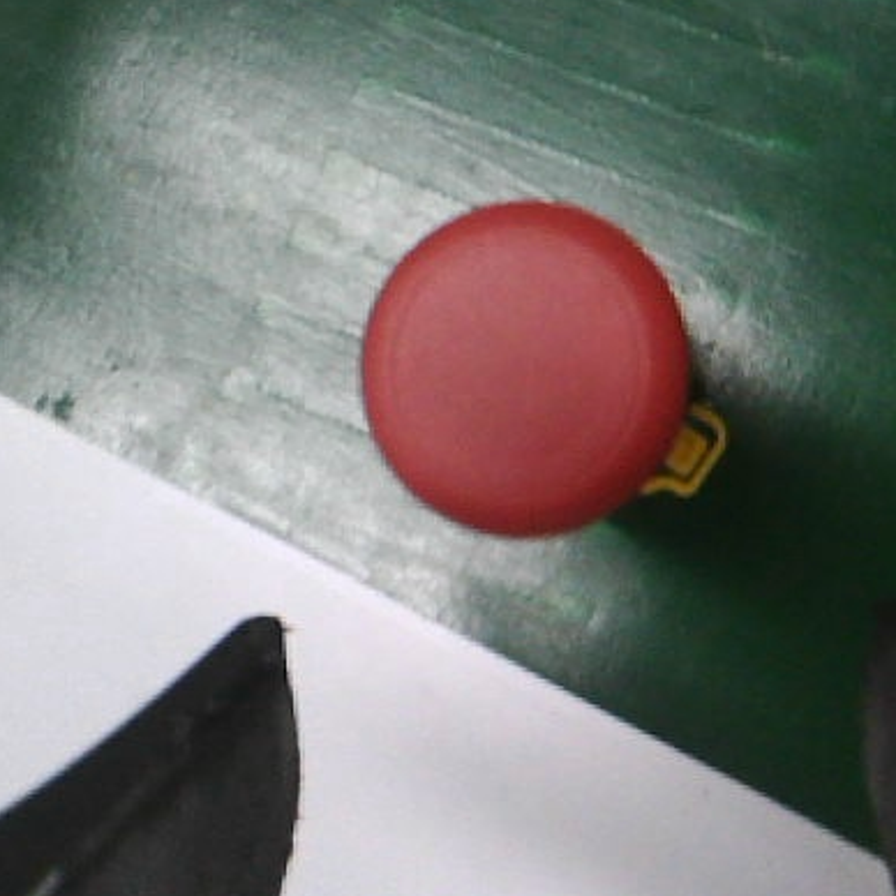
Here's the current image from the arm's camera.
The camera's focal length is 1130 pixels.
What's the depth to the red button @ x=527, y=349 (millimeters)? Roughly 108mm from the viewpoint.
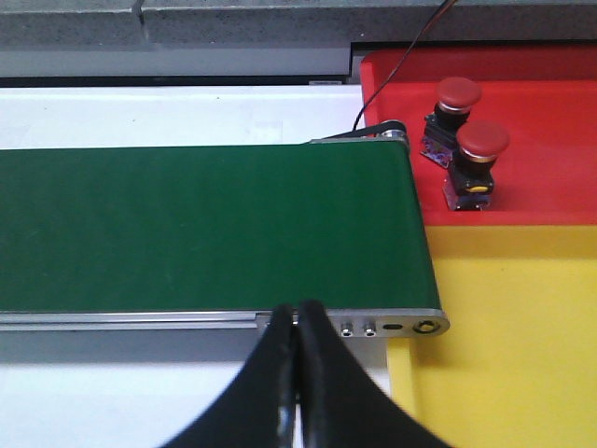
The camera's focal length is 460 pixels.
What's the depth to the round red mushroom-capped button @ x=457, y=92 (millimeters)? Roughly 392mm from the viewpoint.
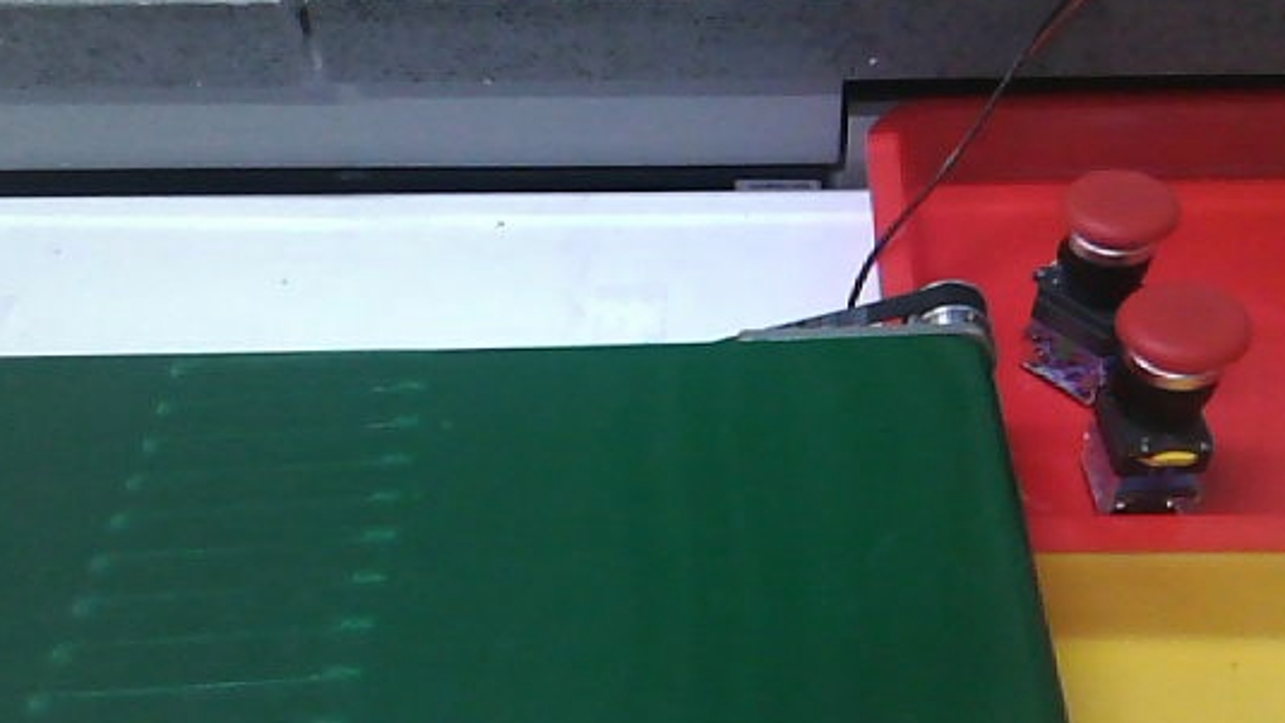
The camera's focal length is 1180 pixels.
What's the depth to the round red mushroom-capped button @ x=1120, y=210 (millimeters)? Roughly 392mm from the viewpoint.
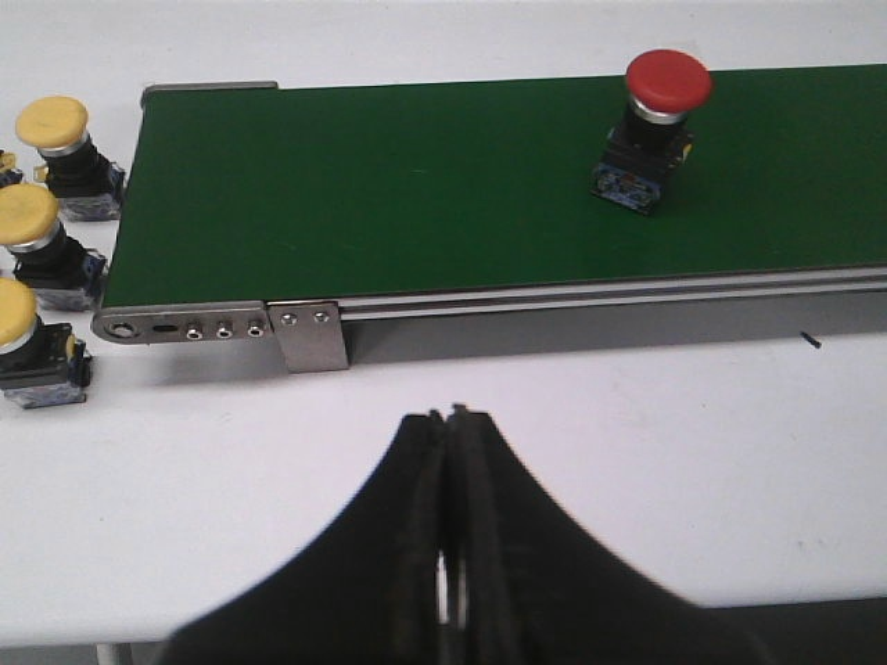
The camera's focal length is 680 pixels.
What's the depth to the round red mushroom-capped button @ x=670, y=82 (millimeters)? Roughly 307mm from the viewpoint.
